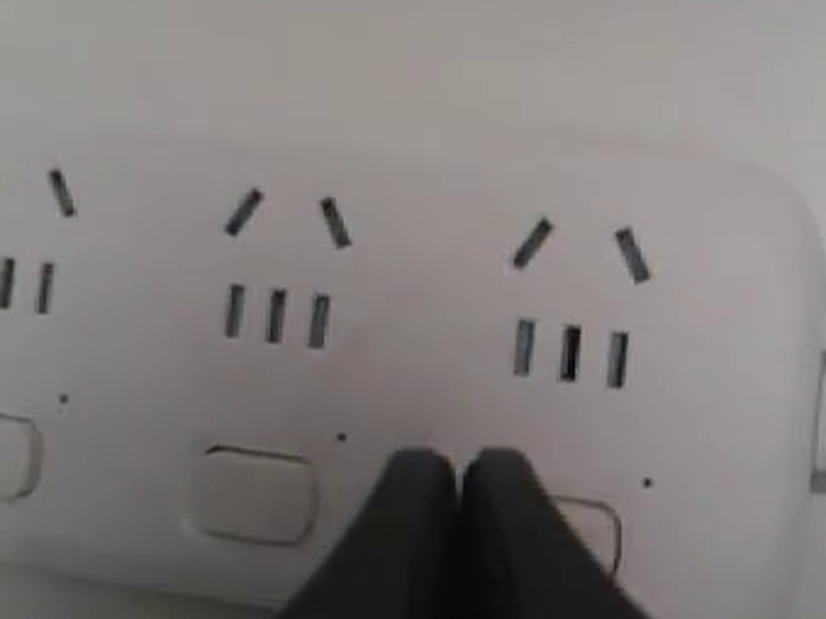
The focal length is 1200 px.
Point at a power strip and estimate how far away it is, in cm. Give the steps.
Pixel: (84, 344)
Edge pixels: (208, 594), (251, 148)
Apparent size = sqrt((251 - 208)^2 + (594 - 148)^2) = 448 px
Real size: about 6.0 cm
Depth = focal length * real size / apparent size = 1200 * 6.0 / 448 = 16.1 cm
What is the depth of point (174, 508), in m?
0.160
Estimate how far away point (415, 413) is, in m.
0.155
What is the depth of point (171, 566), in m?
0.160
